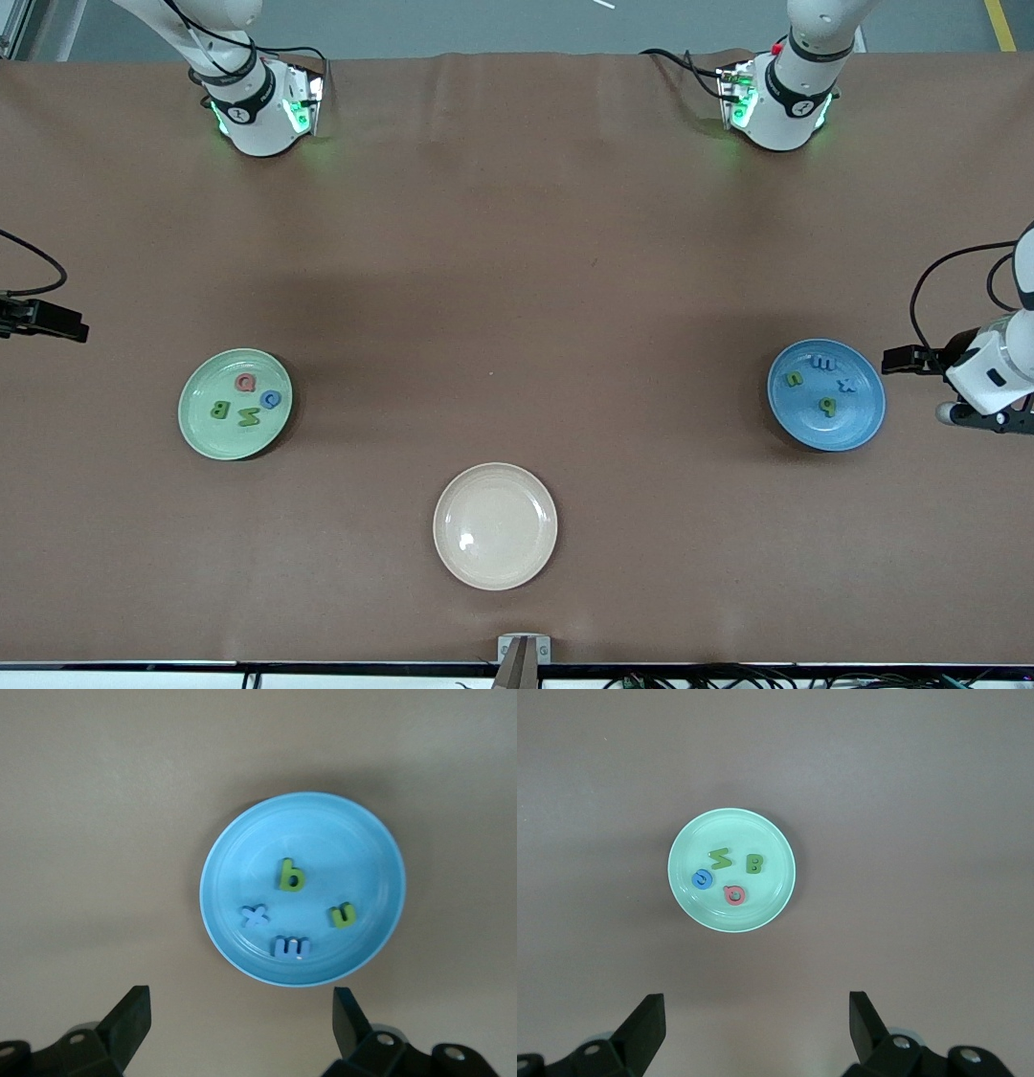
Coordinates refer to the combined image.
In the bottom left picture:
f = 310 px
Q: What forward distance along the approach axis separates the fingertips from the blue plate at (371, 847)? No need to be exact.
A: ~15 centimeters.
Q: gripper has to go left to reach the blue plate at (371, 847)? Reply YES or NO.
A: NO.
